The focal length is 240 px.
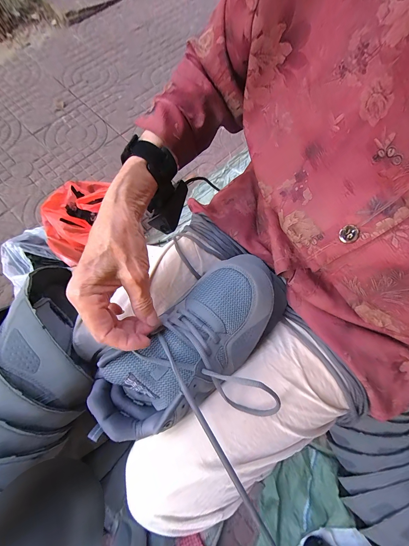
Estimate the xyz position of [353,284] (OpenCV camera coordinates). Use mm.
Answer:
(134, 10, 217)

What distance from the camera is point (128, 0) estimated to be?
131.2 cm

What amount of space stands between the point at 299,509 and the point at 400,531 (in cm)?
20.7

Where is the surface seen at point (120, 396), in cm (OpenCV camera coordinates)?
(-10.1, 15.0, 28.9)

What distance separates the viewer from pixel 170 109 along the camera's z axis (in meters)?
0.255

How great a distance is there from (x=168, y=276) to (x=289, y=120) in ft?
0.730

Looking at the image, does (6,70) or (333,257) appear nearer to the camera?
(333,257)

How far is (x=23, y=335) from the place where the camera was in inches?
10.04

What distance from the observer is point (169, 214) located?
0.294 m

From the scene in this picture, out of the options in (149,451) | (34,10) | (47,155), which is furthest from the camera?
(34,10)

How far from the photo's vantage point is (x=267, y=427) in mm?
257

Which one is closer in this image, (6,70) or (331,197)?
(331,197)

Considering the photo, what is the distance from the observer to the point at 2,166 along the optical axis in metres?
0.876

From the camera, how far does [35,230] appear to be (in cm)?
73.2

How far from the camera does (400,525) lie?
0.423 m

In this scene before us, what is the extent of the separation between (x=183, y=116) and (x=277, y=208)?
0.142m

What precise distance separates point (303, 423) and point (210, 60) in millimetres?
401

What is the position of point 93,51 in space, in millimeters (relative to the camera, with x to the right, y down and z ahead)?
(-510, -1010, 1113)

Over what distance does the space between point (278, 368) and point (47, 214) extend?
644mm

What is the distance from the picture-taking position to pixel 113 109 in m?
1.012

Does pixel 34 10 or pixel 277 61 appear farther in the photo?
pixel 34 10

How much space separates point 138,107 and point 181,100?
954 mm

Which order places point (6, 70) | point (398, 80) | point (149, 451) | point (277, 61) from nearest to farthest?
point (398, 80), point (277, 61), point (149, 451), point (6, 70)
